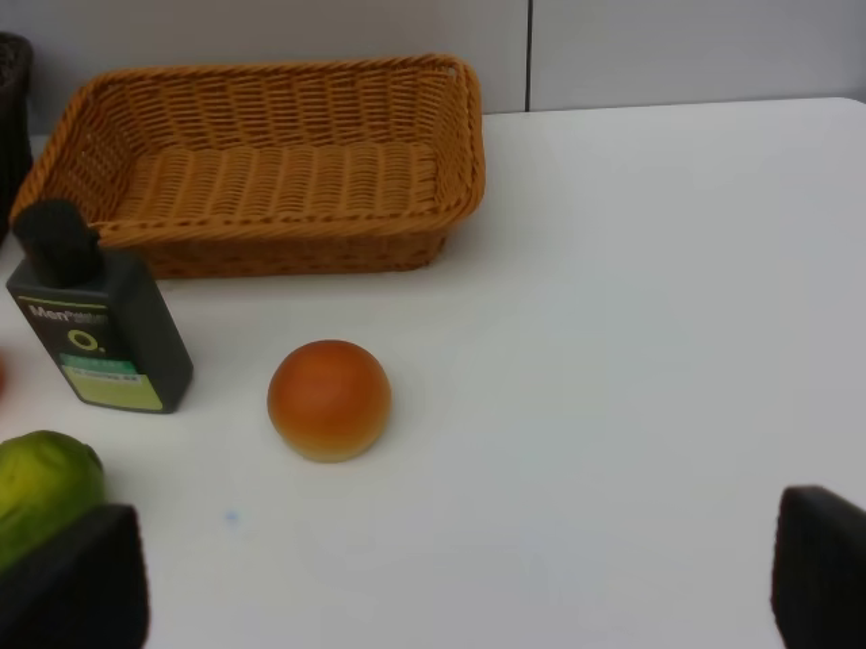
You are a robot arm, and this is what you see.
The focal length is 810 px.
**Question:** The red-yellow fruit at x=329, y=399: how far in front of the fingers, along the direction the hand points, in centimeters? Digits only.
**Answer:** 27.4

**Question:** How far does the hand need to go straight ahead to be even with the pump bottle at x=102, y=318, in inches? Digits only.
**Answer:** 11.0

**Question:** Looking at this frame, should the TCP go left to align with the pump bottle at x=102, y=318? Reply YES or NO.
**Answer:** YES.

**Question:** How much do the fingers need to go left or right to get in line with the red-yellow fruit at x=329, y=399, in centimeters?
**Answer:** left: 5.6

